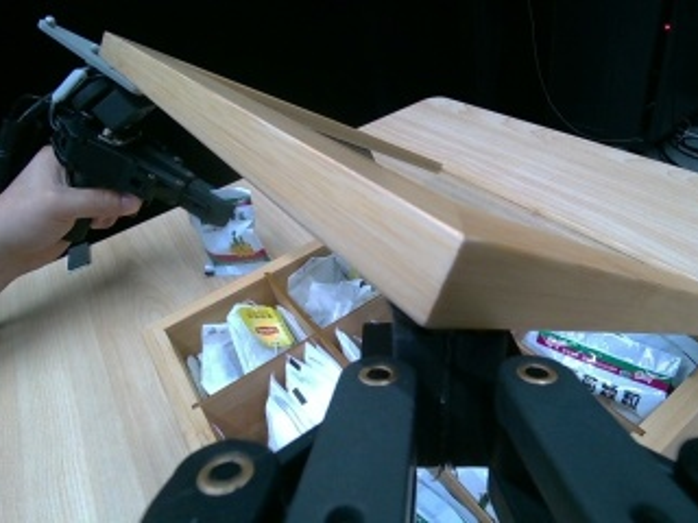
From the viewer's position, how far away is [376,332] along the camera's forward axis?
94mm

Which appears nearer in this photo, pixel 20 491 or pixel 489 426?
pixel 489 426

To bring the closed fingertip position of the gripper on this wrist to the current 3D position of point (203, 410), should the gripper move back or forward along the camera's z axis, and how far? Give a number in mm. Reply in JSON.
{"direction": "forward", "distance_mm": 122}

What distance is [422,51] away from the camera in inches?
55.79

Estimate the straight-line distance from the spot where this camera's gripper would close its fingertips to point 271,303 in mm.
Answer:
211

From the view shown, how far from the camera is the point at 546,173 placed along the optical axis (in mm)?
470

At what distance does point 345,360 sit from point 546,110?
1841mm

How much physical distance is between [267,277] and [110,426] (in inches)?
5.97

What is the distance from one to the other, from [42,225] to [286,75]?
0.950 meters

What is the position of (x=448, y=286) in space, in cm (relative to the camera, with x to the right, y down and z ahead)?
(1.4, 0.3, 6.4)

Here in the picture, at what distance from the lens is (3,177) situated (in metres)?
0.431

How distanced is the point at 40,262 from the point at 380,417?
0.439 m

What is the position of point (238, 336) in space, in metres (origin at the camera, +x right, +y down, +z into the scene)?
(-0.061, 0.042, 0.272)

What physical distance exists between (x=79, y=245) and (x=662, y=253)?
0.567 meters

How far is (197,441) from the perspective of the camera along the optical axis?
21.9 cm

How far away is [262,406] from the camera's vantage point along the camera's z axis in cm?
24.9

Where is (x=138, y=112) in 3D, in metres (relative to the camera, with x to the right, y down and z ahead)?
(-0.154, -0.111, 0.363)

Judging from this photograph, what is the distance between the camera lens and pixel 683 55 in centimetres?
149.5

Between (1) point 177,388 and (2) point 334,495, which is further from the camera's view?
(1) point 177,388

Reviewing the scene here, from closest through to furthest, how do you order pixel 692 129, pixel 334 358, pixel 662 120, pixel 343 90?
pixel 334 358 < pixel 343 90 < pixel 662 120 < pixel 692 129

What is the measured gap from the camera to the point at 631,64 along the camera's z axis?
147.1 centimetres

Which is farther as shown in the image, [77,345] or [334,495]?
[77,345]

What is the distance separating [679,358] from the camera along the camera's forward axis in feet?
0.633

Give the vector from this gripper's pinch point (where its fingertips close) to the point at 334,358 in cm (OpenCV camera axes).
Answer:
(-2.5, 4.2, 12.9)

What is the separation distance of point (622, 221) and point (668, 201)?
0.171 feet

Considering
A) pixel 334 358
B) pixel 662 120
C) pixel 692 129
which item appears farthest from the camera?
pixel 692 129

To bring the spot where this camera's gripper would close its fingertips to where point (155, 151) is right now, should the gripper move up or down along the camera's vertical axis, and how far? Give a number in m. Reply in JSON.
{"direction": "up", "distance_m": 0.099}
